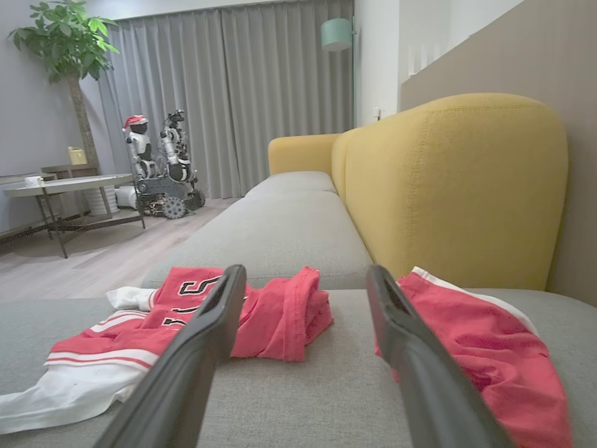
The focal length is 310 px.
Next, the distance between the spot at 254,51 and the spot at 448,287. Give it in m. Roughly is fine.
The actual distance between the spot at 254,51 and the spot at 448,287 is close to 3.7 m.
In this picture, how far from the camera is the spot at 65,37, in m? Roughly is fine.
The distance between the camera and the spot at 65,37 comes out to 2.8 m.
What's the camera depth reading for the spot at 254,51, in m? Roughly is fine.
Judging by eye, the spot at 254,51 is 3.5 m from the camera.
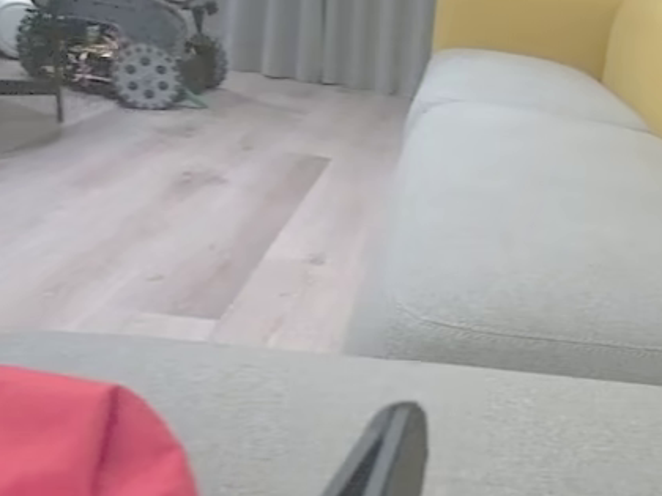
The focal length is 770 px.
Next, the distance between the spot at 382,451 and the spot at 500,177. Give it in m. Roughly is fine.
The actual distance between the spot at 382,451 and the spot at 500,177 is close to 0.9 m.
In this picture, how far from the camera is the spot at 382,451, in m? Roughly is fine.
The distance between the camera and the spot at 382,451 comes out to 0.1 m.
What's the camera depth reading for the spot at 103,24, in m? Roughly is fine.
Judging by eye, the spot at 103,24 is 3.0 m from the camera.
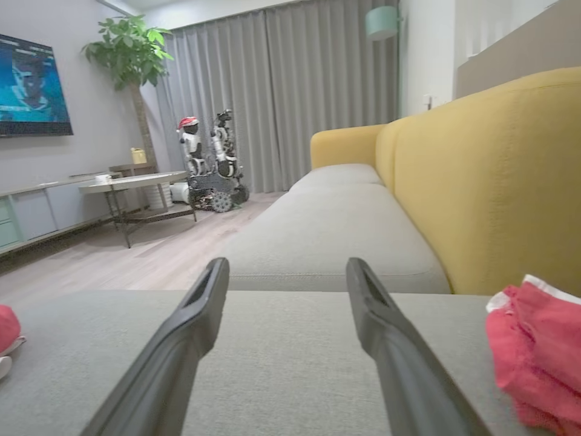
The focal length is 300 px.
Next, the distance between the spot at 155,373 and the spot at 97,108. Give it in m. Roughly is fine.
The actual distance between the spot at 155,373 and the spot at 97,108 is close to 3.6 m.
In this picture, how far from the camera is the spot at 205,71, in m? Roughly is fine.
The distance between the camera and the spot at 205,71 comes out to 3.7 m.
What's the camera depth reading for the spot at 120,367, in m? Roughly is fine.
Judging by eye, the spot at 120,367 is 0.3 m from the camera.
